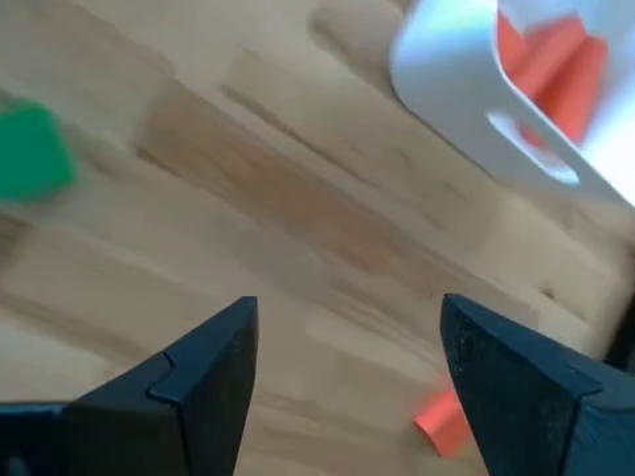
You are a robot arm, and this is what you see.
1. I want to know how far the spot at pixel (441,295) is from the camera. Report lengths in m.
0.269 m.
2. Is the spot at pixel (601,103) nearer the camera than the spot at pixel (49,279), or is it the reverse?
The spot at pixel (49,279).
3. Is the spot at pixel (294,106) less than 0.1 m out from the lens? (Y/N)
N.
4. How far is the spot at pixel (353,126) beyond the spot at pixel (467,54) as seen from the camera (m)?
0.058 m.
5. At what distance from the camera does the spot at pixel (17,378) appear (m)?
0.181 m.
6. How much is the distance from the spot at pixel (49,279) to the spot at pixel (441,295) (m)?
0.212 m.
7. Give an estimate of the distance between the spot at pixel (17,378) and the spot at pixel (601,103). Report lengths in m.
0.340 m.
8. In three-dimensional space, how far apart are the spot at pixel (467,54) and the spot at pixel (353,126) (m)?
0.072 m.
